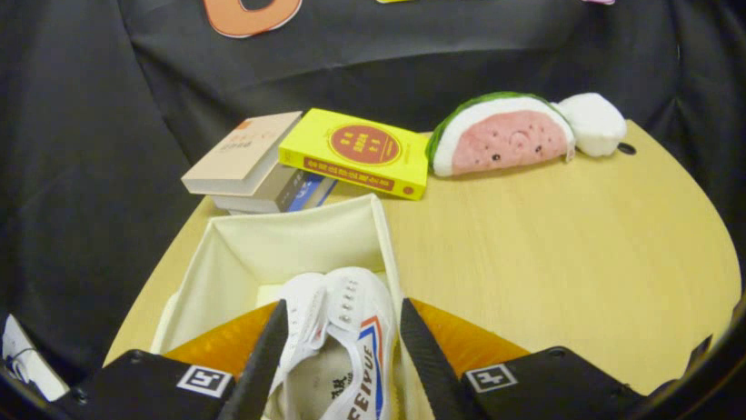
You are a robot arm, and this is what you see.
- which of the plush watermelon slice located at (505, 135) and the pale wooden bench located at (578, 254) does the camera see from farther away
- The plush watermelon slice
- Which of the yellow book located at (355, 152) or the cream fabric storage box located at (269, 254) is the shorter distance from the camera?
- The cream fabric storage box
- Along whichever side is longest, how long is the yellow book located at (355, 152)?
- Around 25.2 cm
